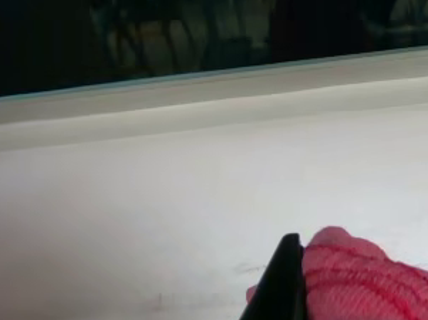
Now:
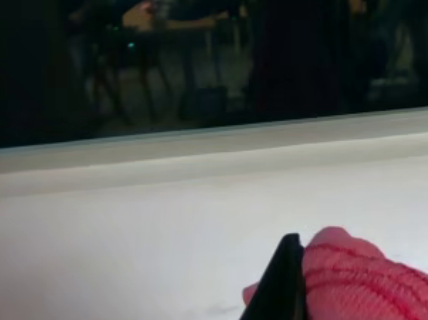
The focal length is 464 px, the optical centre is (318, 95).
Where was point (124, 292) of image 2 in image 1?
[143, 250]
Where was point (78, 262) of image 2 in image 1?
[91, 219]
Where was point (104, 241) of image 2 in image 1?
[117, 196]
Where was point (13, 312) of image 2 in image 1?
[29, 270]
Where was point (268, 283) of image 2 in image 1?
on the gripper
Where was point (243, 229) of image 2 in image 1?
[269, 183]
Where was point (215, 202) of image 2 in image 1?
[236, 153]
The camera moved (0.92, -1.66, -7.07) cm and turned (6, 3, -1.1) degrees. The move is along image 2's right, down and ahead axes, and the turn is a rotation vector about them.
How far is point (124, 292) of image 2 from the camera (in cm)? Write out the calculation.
Same point in image 1: (143, 250)
Lens distortion: small
Without the rotation = (143, 250) rotated by (-6, -3, 1.1) degrees = (103, 306)
Shift in x = 103 - 124 = -21 px
Pixels from centre = 103 - 318 = -215 px
Depth = (focal length * move right - pixels from centre * move ahead) / shift = (464 * 0.92 - (-215) * (-7.07)) / (-21) = (426.88 - 1520.05) / (-21) = -1093.17 / (-21) = 52.1 cm
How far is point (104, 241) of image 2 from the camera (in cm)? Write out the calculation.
Same point in image 1: (117, 196)
Lens distortion: small
Without the rotation = (117, 196) rotated by (-6, -3, 1.1) degrees = (79, 247)
Shift in x = 79 - 104 = -25 px
Pixels from centre = 79 - 318 = -239 px
Depth = (focal length * move right - pixels from centre * move ahead) / shift = (464 * 0.92 - (-239) * (-7.07)) / (-25) = (426.88 - 1689.73) / (-25) = -1262.85 / (-25) = 50.5 cm
